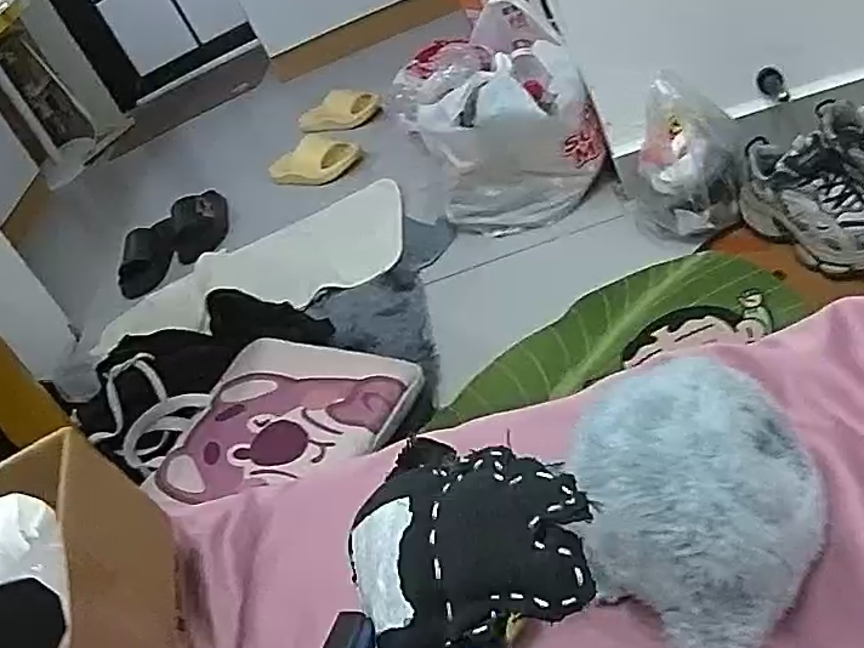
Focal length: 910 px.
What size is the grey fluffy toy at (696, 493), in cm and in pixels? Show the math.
Real span ~ 8.1 cm
Endpoints: (629, 596), (764, 391)
Apparent span = sqrt((764 - 629)**2 + (596 - 391)**2) = 245 px
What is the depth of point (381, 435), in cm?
110.2
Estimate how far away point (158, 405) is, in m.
1.248
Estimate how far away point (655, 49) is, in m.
1.184
